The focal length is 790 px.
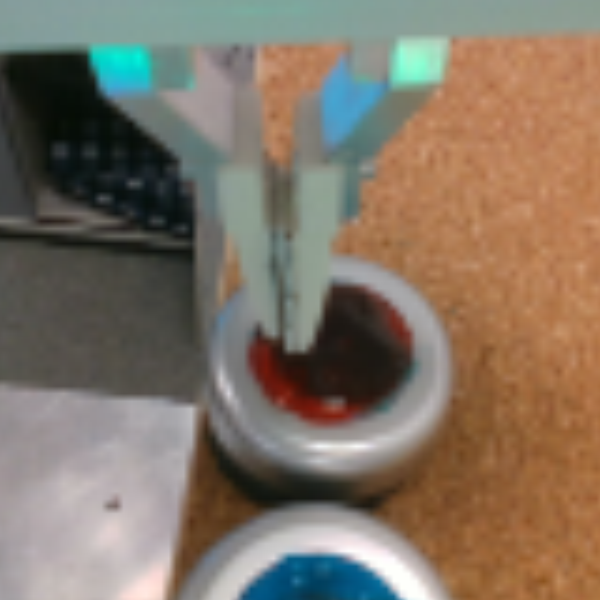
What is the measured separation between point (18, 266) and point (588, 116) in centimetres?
174.2

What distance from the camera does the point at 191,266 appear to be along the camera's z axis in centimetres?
191.4

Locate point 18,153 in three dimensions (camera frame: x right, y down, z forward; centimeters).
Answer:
(-60.5, -31.6, 171.4)

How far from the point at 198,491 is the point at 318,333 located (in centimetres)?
5.8

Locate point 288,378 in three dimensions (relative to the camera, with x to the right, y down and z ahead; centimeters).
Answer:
(-0.3, 2.0, 20.0)

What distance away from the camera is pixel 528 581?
217 millimetres

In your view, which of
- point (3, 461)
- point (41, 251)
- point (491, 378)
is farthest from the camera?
point (41, 251)

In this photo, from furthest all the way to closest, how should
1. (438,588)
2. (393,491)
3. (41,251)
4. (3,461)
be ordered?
(41,251), (3,461), (393,491), (438,588)

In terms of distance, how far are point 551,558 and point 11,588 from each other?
0.524m

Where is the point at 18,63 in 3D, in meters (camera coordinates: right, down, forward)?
(-0.566, -0.477, 1.608)

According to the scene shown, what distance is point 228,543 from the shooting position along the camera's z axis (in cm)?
17.7

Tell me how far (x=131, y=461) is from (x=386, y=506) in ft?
1.633

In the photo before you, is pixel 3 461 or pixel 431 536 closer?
pixel 431 536

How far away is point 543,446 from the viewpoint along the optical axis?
0.785 feet

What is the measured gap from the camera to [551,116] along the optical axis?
0.321 meters

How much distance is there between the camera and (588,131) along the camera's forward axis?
31.7 cm

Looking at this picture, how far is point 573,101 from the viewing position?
12.85 inches

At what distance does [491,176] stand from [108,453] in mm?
491

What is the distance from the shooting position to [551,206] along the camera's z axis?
0.294 meters

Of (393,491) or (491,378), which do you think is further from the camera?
(491,378)

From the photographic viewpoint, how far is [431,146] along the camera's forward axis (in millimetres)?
307

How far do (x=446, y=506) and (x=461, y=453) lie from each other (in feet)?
0.057

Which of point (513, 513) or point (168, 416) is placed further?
point (168, 416)
